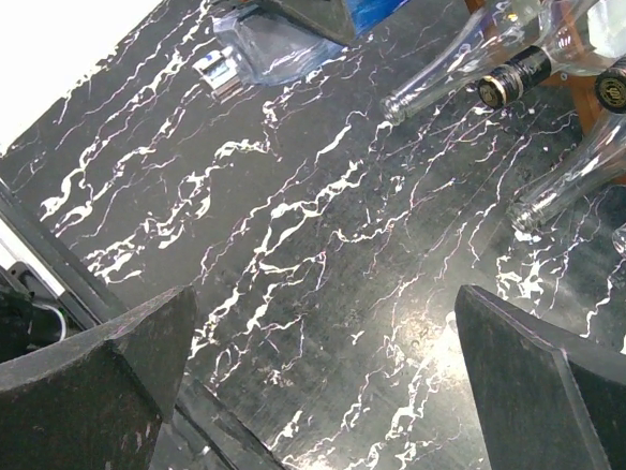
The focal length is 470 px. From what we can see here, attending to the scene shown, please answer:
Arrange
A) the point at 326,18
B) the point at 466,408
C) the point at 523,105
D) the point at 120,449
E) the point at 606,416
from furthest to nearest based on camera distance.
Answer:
the point at 523,105 > the point at 466,408 > the point at 326,18 > the point at 120,449 > the point at 606,416

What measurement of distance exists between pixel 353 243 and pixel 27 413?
427mm

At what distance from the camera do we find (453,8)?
0.569 meters

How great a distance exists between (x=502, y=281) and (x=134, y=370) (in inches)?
16.15

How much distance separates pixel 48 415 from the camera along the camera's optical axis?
0.241ft

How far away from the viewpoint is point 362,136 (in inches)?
20.81

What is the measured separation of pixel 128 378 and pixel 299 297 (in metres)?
0.378

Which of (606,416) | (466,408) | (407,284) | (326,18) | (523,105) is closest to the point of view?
(606,416)

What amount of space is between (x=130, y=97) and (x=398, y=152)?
0.355 metres

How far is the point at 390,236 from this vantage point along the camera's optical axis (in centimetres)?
48.2

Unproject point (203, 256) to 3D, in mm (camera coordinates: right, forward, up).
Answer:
(-119, 511, -24)

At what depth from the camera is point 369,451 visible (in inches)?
16.38

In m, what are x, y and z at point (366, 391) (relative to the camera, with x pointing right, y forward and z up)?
(0.050, 0.434, -0.146)

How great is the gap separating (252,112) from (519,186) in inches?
12.52

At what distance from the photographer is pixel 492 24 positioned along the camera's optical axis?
42.7cm

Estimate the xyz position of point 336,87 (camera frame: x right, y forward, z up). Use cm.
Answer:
(2.8, 55.8, 17.7)

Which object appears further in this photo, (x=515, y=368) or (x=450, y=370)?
(x=450, y=370)

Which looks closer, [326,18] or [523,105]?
[326,18]

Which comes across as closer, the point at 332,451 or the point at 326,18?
the point at 326,18

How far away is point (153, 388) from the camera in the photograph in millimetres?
115

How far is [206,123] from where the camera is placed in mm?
572

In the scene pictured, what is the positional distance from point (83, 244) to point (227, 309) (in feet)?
0.649

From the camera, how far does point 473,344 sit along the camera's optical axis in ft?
0.428
